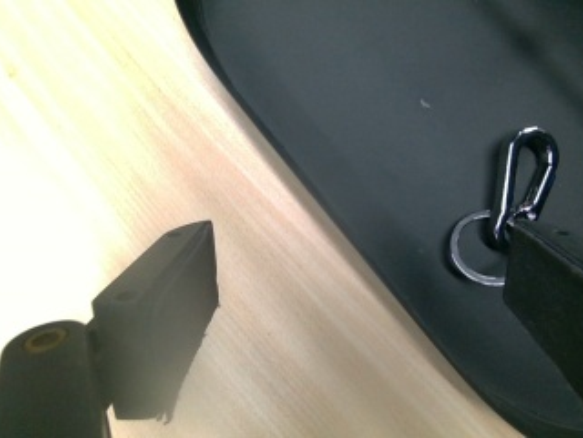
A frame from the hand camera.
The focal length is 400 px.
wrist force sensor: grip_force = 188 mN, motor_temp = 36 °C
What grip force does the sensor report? 188 mN
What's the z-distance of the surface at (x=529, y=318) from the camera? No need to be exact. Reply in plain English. About 83 mm from the camera.
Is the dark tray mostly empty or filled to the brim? Mostly empty
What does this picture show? A robot gripper's black fingers are seen over a light wooden surface and a black tray holding a shiny metal carabiner with a ring attached.
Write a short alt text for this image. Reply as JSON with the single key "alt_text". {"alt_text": "A metal carabiner clip with a ring in a black tray on a light wooden surface, with black gripper fingers at the edges"}
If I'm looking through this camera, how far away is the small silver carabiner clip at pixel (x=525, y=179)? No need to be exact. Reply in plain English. I'd say 151 mm.
